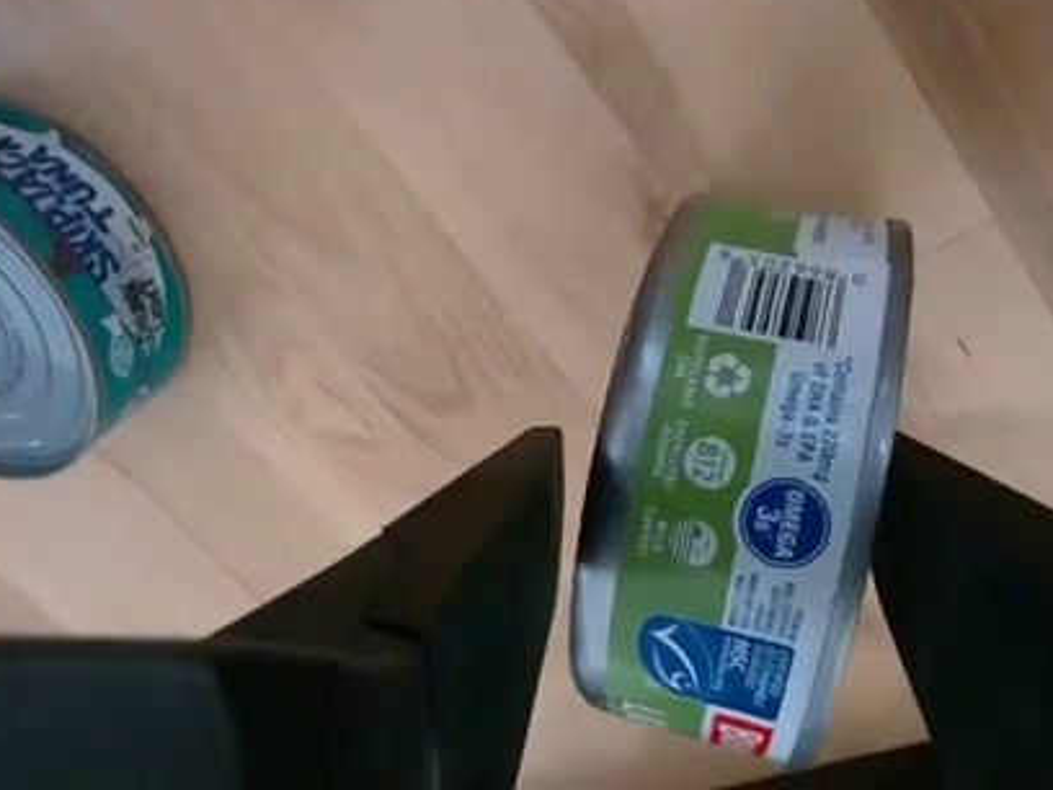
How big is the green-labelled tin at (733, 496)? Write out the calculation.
Real span ≈ 6.3 cm
Endpoints: (688, 734), (788, 212)
Apparent span = √((788 − 688)² + (734 − 212)²) = 531 px
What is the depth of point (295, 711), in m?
0.041
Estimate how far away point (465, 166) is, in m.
0.171
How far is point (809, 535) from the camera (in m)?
0.087
